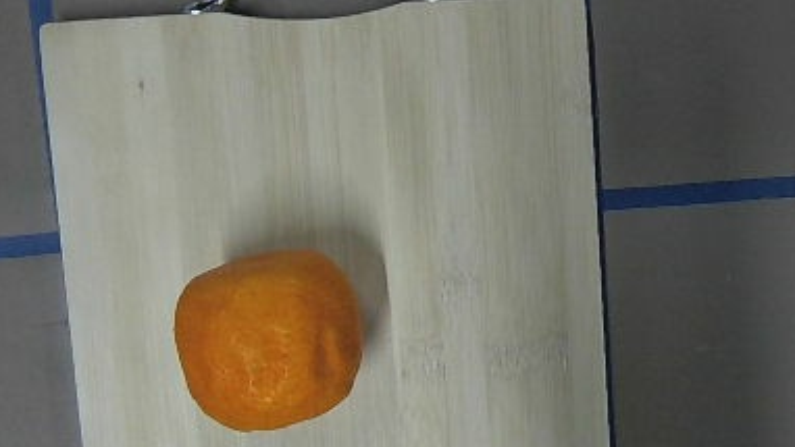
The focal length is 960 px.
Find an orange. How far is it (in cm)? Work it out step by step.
Position in the image: (267, 327)
Edge pixels: (182, 362), (360, 318)
Size in the image = √((360 − 182)² + (362 − 318)²) = 183 px
True size ≈ 7.2 cm
Distance = focal length × true size / size in the image = 960 × 7.2 / 183 = 37.8 cm
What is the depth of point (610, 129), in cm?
44.8
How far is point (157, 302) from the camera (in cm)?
44.5
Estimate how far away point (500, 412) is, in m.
0.453
